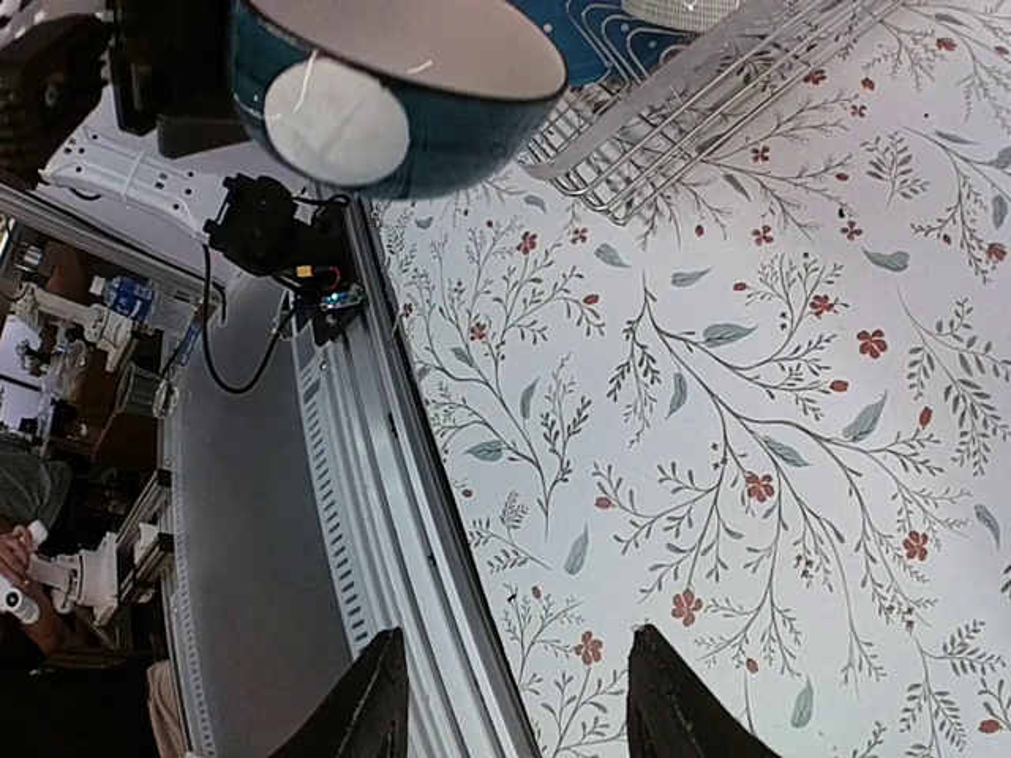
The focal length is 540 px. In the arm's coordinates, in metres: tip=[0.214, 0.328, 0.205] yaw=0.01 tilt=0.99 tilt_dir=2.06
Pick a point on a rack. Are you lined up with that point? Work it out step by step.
Rack: pixel (749, 67)
Going straight down, the gripper lands at: (739, 597)
Gap right in the picture ≈ 0.087 m
Gap up in the picture ≈ 0.342 m
Picture right, in the arm's axes = (cos(yaw), sin(yaw)) = (cos(0.01), sin(0.01)) = (1.000, 0.010)
Picture up, in the arm's axes = (-sin(yaw), cos(yaw)) = (-0.010, 1.000)
Move = gap right × picture right + gap up × picture up = 0.087 × (1.000, 0.010) + 0.342 × (-0.010, 1.000) = (0.084, 0.343) m
Target = tip + move = (0.214, 0.328) + (0.084, 0.343) = (0.298, 0.671) m
Distance to move = √(0.084² + 0.343²) = 0.353 m
Lined up (within 0.02 m)? 0.353 ≥ 0.02, so no
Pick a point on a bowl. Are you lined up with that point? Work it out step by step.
Bowl: pixel (390, 98)
Going straight down, the gripper lands at: (739, 597)
Gap right in the picture ≈ -0.006 m
Gap up in the picture ≈ 0.118 m
Picture right, in the arm's axes = (cos(yaw), sin(yaw)) = (cos(0.01), sin(0.01)) = (1.000, 0.010)
Picture up, in the arm's axes = (-sin(yaw), cos(yaw)) = (-0.010, 1.000)
Move = gap right × picture right + gap up × picture up = -0.006 × (1.000, 0.010) + 0.118 × (-0.010, 1.000) = (-0.007, 0.118) m
Target = tip + move = (0.214, 0.328) + (-0.007, 0.118) = (0.207, 0.446) m
Distance to move = √((-0.007)² + 0.118²) = 0.118 m
Lined up (within 0.02 m)? 0.118 ≥ 0.02, so no
